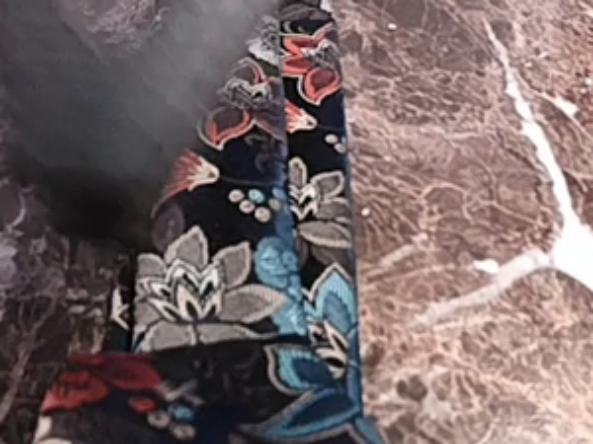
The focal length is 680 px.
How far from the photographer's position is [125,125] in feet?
0.208

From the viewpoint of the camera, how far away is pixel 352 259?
137mm

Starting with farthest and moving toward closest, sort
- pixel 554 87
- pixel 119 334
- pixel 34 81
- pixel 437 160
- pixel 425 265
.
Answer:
pixel 554 87, pixel 437 160, pixel 425 265, pixel 119 334, pixel 34 81

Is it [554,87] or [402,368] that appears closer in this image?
[402,368]

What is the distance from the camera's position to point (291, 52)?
18.4 cm

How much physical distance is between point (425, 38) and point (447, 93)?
0.096ft

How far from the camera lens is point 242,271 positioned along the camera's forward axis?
125 millimetres

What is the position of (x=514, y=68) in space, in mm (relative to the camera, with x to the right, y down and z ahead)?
(67, -47, 198)

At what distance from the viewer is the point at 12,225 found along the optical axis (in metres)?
0.151

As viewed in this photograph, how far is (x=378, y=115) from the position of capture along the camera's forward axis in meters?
0.179

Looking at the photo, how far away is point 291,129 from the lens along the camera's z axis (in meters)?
0.157

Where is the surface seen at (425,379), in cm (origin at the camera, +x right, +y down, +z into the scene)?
(2.5, 3.0, 12.6)

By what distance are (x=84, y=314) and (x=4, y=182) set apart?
50 mm

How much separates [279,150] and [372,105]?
44 mm

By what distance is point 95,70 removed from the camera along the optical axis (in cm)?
6.2

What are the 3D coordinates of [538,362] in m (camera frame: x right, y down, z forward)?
(0.049, 0.027, 0.128)

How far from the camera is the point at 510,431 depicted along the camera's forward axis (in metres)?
0.118

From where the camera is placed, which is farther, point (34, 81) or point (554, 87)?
point (554, 87)

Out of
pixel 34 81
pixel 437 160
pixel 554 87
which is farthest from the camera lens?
pixel 554 87

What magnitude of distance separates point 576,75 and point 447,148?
0.061 m

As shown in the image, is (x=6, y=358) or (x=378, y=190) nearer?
(x=6, y=358)

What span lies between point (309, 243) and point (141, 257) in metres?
0.033
